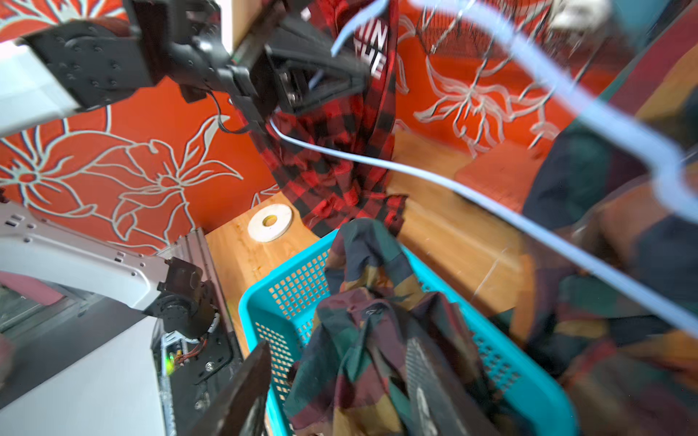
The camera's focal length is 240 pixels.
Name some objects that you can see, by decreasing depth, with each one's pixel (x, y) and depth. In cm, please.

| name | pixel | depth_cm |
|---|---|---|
| white tape roll | [271, 222] | 66.8 |
| plaid cloth | [328, 192] | 54.2 |
| blue plastic basket | [279, 309] | 43.2 |
| plaid cloth | [350, 378] | 27.9 |

